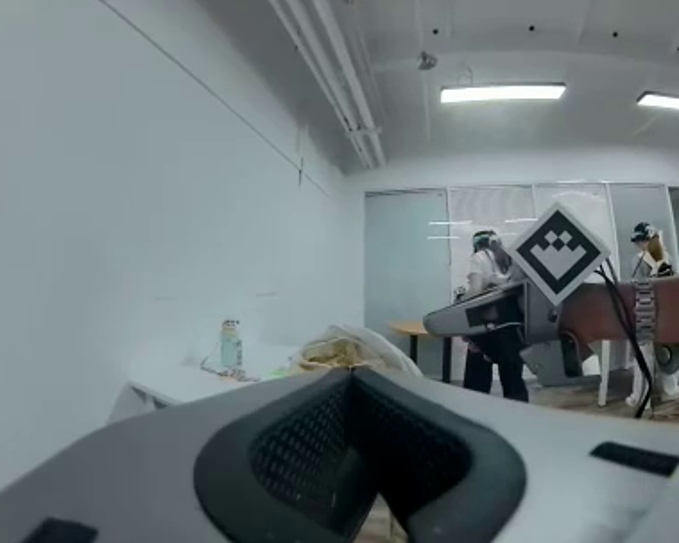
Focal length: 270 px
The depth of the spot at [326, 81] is 1.8 m.
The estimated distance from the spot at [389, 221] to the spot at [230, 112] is 2.5 m.
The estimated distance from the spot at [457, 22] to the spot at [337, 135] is 2.1 m.
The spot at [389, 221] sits 3.5 m from the camera.
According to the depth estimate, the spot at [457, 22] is 2.0 m from the camera.
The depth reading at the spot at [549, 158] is 2.8 m.
